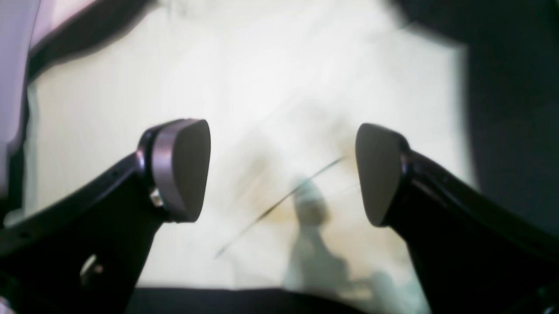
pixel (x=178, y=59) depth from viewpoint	318 mm
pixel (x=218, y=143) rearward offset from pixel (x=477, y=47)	85 mm
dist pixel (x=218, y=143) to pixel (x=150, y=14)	251 mm
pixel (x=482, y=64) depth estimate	182 mm
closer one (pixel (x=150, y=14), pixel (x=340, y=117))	Pixel (x=340, y=117)
